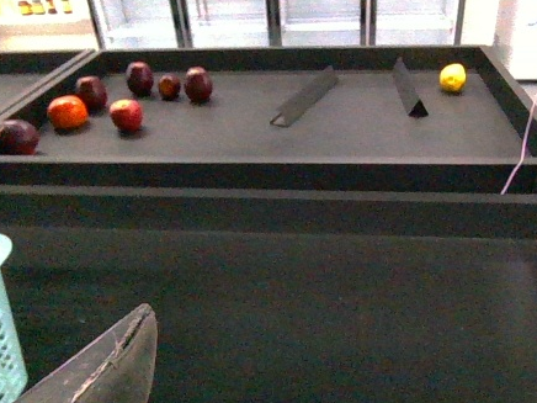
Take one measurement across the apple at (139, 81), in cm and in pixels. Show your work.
Physical size ≈ 9.6 cm
Endpoints: (139, 62), (139, 96)
Size in the image = 96 - 62 = 34 px
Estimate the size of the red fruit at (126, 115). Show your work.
Physical size ≈ 7.5 cm
Endpoints: (110, 115), (142, 115)
Size in the image = 142 - 110 = 32 px
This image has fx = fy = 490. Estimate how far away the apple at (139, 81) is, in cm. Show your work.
Depth = focal length · physical size / size in the image = 490 · 9.6 / 34 = 138.4 cm
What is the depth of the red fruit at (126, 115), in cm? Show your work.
Depth = focal length · physical size / size in the image = 490 · 7.5 / 32 = 114.8 cm
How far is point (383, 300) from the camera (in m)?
0.678
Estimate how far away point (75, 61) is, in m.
1.463
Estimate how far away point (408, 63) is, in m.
1.522
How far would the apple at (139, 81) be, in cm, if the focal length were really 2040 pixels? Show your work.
Depth = focal length · physical size / size in the image = 2040 · 9.6 / 34 = 576.0 cm
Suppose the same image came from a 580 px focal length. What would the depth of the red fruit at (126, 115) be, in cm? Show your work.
Depth = focal length · physical size / size in the image = 580 · 7.5 / 32 = 135.9 cm
